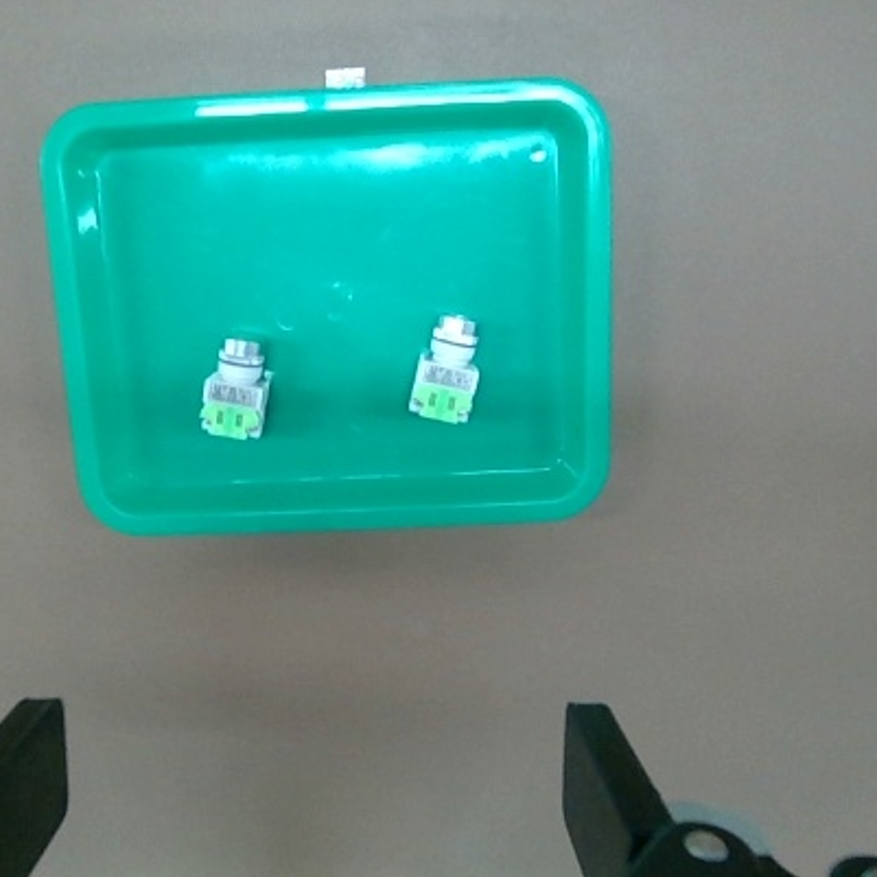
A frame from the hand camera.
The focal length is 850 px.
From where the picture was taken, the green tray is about 20.6 inches away.
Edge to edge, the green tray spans 12.9 inches.
